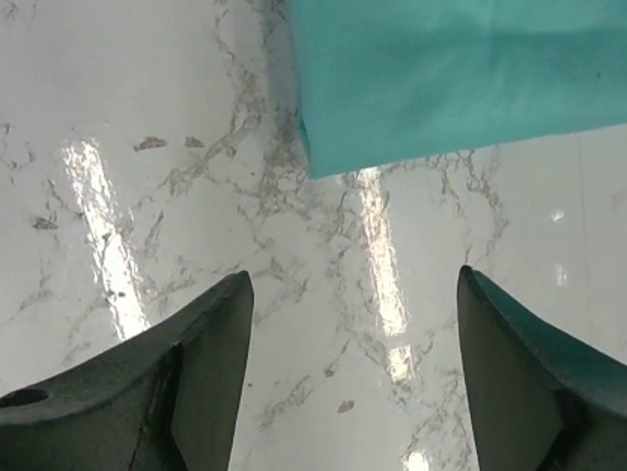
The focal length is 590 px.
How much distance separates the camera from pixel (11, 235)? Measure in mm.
287 mm

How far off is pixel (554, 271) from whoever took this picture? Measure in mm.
356 mm

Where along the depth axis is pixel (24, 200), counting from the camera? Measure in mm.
285 mm

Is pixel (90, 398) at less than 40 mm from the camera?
No

